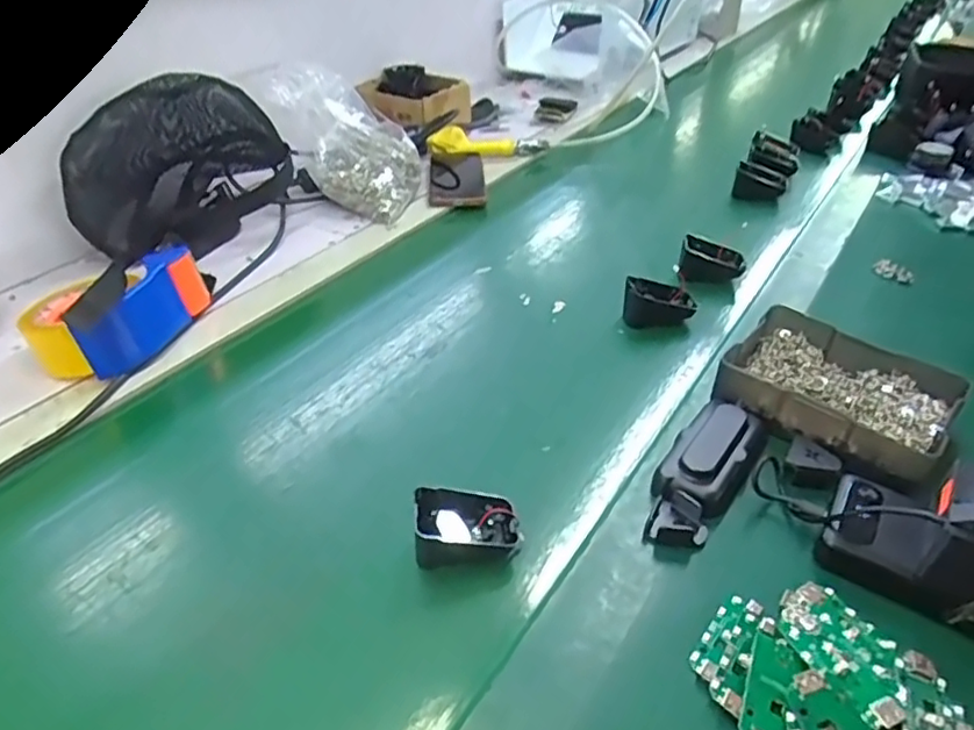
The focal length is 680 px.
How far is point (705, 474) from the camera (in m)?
0.47
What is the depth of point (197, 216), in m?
0.72
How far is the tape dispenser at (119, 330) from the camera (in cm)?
63.5
